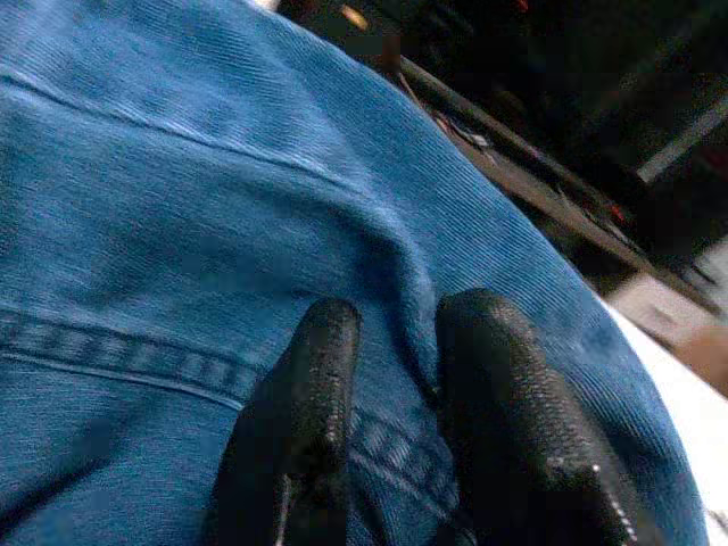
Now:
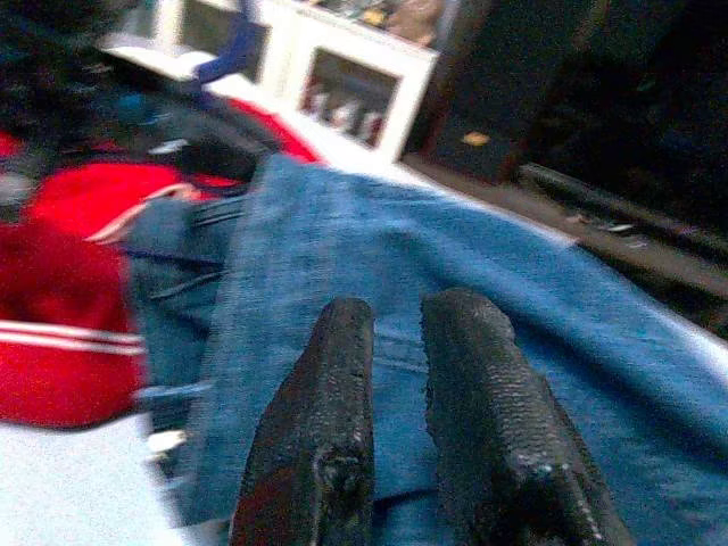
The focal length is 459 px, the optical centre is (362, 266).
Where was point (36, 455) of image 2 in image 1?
out of view
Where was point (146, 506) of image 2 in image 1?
out of view
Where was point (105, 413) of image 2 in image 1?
out of view
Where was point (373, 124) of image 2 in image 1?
out of view
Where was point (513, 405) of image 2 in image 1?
on the gripper
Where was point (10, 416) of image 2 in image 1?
out of view
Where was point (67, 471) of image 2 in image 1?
out of view
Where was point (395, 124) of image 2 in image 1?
out of view
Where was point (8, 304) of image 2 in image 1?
out of view
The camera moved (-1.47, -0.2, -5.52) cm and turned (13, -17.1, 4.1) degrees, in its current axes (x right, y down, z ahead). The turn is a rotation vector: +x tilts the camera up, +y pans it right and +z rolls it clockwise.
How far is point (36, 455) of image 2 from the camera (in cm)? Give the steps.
Same point in image 1: out of view, so can't triangulate
Estimated depth ≈ 18.7 cm
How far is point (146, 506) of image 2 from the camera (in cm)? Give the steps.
Same point in image 1: out of view, so can't triangulate
Estimated depth ≈ 18.2 cm
